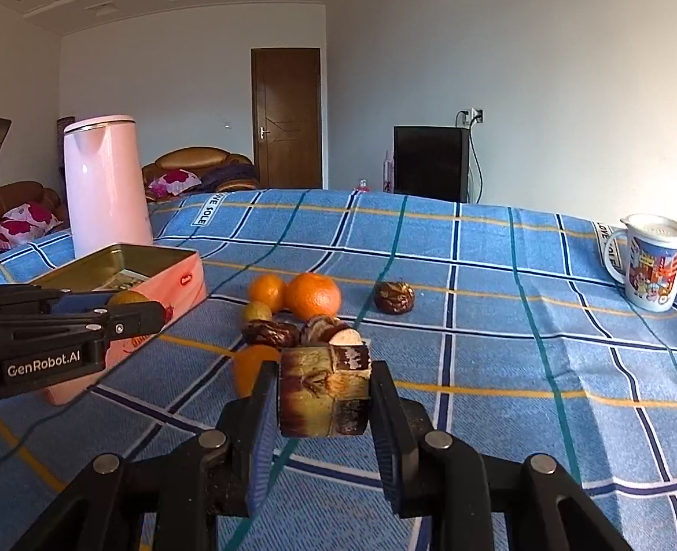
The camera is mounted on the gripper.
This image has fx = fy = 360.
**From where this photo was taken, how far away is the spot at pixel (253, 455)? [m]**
0.068 meters

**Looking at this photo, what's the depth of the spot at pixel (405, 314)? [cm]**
31.1 centimeters

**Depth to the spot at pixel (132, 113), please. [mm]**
3518 millimeters

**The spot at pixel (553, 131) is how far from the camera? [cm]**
117.0 centimeters

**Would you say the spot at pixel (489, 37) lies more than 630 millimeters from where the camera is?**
yes

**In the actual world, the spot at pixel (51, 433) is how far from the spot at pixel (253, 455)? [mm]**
192 millimeters

